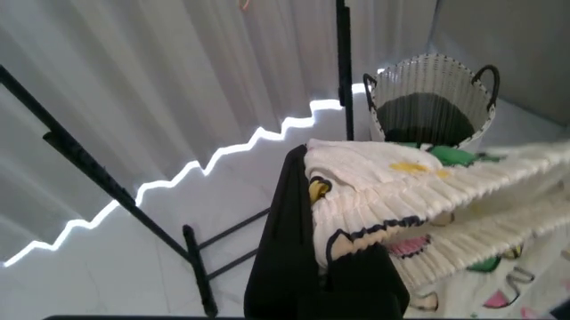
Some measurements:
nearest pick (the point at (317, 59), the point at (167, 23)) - the point at (167, 23)
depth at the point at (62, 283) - 118.8cm
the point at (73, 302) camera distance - 113.1cm
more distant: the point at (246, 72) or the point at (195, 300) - the point at (246, 72)
